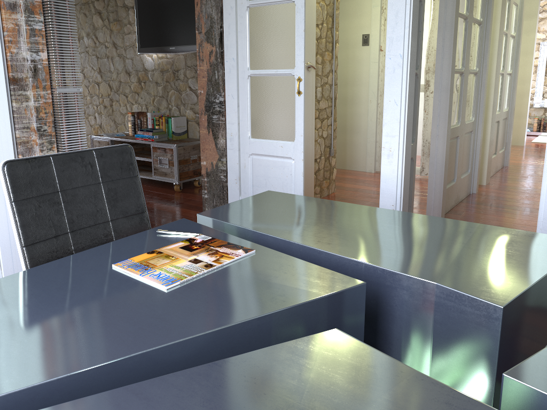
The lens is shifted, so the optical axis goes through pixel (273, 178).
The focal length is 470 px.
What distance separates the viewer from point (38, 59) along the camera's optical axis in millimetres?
1841

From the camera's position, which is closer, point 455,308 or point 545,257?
point 455,308

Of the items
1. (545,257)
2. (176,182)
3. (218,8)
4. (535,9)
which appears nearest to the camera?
(545,257)

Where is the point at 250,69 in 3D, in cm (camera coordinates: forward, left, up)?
(311, 15, 72)

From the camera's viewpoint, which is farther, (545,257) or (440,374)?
(545,257)

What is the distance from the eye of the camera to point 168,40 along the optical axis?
4966 millimetres

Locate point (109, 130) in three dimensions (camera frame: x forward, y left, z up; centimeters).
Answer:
(607, 210, 62)

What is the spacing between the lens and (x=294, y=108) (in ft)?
9.72

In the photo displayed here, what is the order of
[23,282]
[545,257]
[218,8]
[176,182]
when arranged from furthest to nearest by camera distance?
[176,182]
[218,8]
[545,257]
[23,282]

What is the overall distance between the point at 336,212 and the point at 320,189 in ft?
9.37

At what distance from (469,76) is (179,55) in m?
3.10

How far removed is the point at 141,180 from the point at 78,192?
13.5 ft

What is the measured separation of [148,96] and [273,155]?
9.67 feet

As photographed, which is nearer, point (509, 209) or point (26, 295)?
point (26, 295)

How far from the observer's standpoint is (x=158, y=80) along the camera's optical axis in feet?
17.7

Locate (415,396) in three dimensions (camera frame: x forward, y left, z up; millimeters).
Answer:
(708, -213, -326)

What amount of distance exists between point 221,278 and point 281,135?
2000 millimetres

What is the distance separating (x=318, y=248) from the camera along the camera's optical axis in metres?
1.33

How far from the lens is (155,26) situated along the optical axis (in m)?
5.05

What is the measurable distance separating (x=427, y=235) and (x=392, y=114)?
1271 mm

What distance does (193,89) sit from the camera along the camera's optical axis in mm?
5098

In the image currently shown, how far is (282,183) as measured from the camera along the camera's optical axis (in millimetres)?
3110

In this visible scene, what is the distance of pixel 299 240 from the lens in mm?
1394
